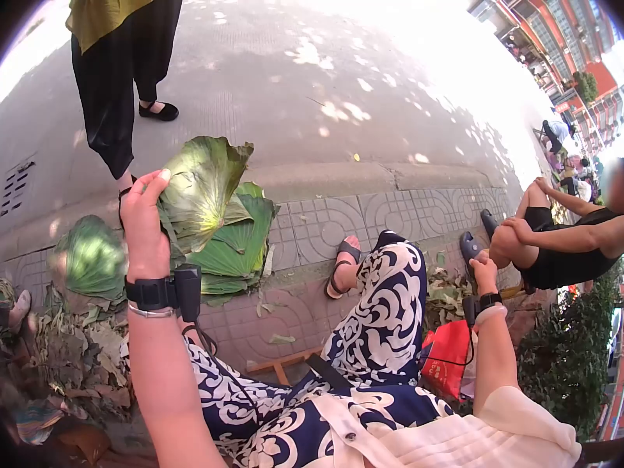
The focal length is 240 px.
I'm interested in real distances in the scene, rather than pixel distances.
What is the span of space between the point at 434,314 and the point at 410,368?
0.477 meters

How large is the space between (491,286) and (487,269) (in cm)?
6.1

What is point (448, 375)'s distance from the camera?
0.501 meters

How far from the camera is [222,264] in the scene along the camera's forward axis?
0.700m

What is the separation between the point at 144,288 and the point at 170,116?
1016mm

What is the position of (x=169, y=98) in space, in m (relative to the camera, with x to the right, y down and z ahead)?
(-0.737, -0.699, 0.920)

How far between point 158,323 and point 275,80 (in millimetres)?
1305

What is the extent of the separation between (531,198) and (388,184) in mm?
902

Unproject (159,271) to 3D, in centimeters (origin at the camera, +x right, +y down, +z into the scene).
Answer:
(-18.1, 4.2, 23.9)

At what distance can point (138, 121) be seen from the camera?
0.825m

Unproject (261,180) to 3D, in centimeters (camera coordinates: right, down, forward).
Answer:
(-19.4, -20.4, 89.4)

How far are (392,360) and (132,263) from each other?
449mm

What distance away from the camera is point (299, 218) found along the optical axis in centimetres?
87.6

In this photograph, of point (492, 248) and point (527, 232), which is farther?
point (492, 248)

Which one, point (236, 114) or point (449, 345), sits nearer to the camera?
point (449, 345)

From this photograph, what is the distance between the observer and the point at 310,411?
0.236 metres

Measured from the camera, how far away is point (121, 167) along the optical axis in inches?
22.68

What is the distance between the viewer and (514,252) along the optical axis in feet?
2.120

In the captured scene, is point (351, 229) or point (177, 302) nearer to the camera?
point (177, 302)

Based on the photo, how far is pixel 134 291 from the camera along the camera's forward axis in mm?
215

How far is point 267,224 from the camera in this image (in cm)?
74.7

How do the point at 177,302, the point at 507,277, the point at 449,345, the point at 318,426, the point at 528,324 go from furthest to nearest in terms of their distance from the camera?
the point at 507,277 → the point at 528,324 → the point at 449,345 → the point at 177,302 → the point at 318,426

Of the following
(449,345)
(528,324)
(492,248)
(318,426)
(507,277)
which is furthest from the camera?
(507,277)
